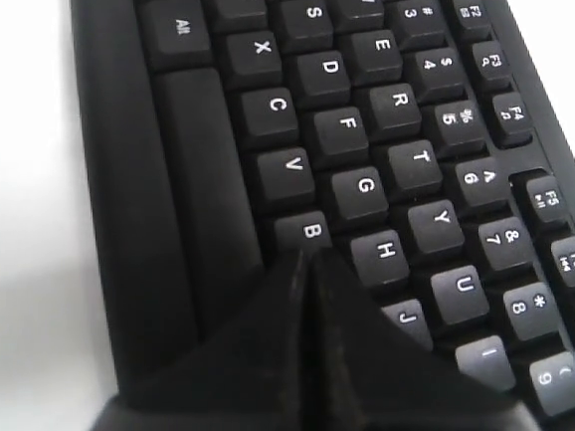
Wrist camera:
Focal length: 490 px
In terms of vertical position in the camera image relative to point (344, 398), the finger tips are further up.
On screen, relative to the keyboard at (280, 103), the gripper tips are lower.
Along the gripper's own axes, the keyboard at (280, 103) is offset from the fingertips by 0.8 cm to the left, 4.3 cm up and 3.9 cm forward.
